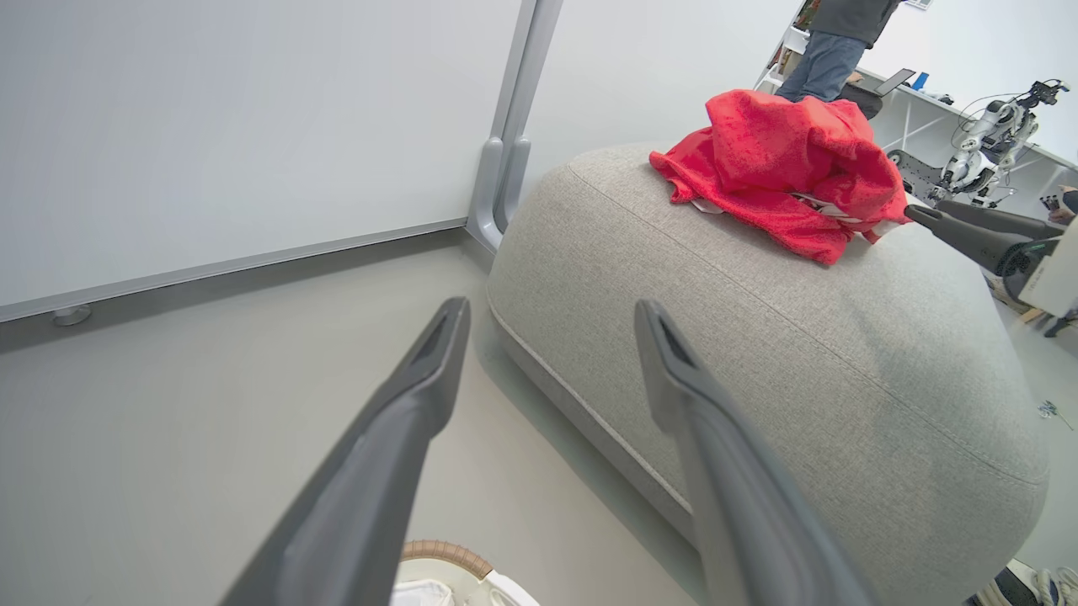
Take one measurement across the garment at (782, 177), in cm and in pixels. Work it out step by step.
Actual span: about 11.1 cm
Edge pixels: (762, 228), (815, 99)
Span in pixels = sqrt((815 - 762)^2 + (228 - 99)^2) = 139 px
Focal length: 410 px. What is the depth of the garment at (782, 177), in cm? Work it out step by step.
Distance from the camera = focal length * actual span / span in pixels = 410 * 11.1 / 139 = 32.7 cm
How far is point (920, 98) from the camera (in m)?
2.775
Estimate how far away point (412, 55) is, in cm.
51.1
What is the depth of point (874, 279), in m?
0.386
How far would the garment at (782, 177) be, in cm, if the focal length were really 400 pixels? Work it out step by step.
Distance from the camera = focal length * actual span / span in pixels = 400 * 11.1 / 139 = 31.9 cm
